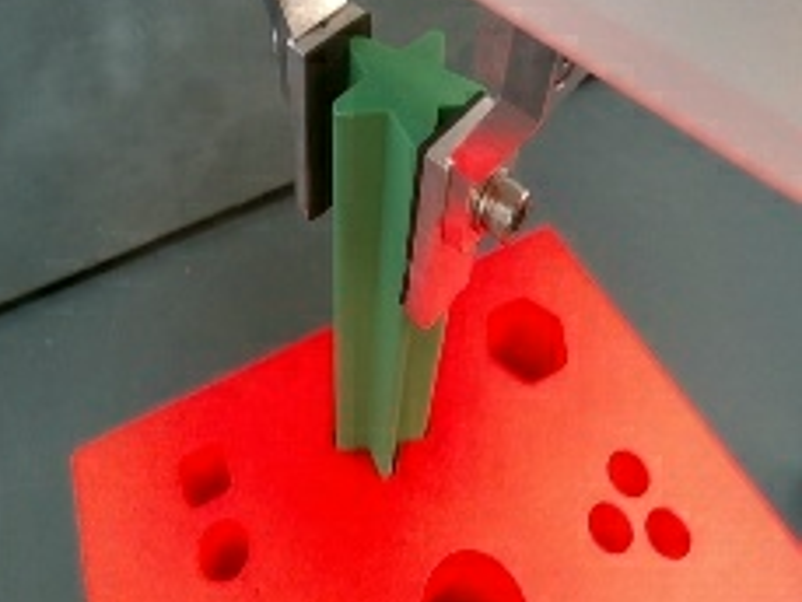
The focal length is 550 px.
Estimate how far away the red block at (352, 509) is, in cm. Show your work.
Real span ≈ 25.5 cm
Opposite edges: (78, 509), (772, 509)
Span in the image = 772 - 78 = 694 px
Depth = focal length * real span / span in the image = 550 * 25.5 / 694 = 20.2 cm
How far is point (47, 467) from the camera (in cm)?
27.1
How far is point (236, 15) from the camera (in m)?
0.335
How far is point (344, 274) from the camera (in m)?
0.154
